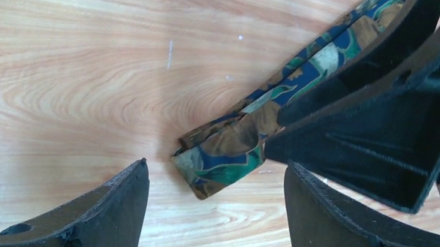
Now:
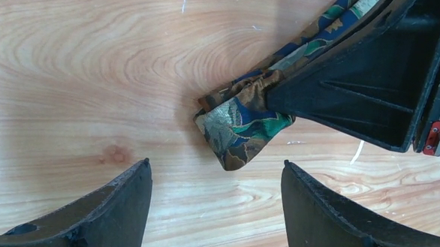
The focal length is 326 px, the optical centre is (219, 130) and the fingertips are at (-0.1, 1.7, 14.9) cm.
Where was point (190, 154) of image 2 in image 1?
[173, 181]
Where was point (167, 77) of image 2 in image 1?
[155, 119]
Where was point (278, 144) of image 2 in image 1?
[250, 173]
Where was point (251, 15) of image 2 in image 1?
[225, 68]
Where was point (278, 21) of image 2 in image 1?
[248, 72]
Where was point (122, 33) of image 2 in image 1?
[120, 86]
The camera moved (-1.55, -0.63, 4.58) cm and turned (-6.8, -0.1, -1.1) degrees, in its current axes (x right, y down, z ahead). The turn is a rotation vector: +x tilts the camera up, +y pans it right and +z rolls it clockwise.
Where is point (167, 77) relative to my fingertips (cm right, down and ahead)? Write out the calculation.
Match in image 1: (155, 119)
Lens distortion: small, but the point shifts too little to triangulate reliably
Estimated depth ≈ 19.3 cm
Right of the camera = (x - centre x) · depth / focal length = (167 - 219) · 19.3 / 326 = -3.1 cm
Down from the camera = (y - centre y) · depth / focal length = (77 - 130) · 19.3 / 326 = -3.1 cm
From the fingertips = (right, down, depth) - fingertips = (-3.1, -3.1, 19.3) - (-0.1, 1.7, 14.9) = (-3.0, -4.8, 4.4) cm
Between the fingers? no
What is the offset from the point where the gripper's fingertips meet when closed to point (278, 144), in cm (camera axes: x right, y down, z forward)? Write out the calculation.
Match in image 1: (250, 173)
Lens distortion: small
With the camera's turn undone = (250, 173) rotated by (6.8, 0.1, 1.1) degrees = (250, 135)
Shift in x = 250 - 278 = -28 px
Pixels from centre = 250 - 219 = 31 px
Depth = (focal length · move right - pixels from centre · move ahead) / shift = (326 · (-1.55) - 31 · 4.58) / (-28) = (-505.3 - 141.98) / (-28) = -647.28 / (-28) = 23.1 cm
Right of the camera = (x - centre x) · depth / focal length = (278 - 219) · 23.1 / 326 = 4.2 cm
Down from the camera = (y - centre y) · depth / focal length = (144 - 130) · 23.1 / 326 = 1.0 cm
From the fingertips = (right, down, depth) - fingertips = (4.2, 1.0, 23.1) - (-0.1, 1.7, 14.9) = (4.3, -0.7, 8.2) cm
Between the fingers? no
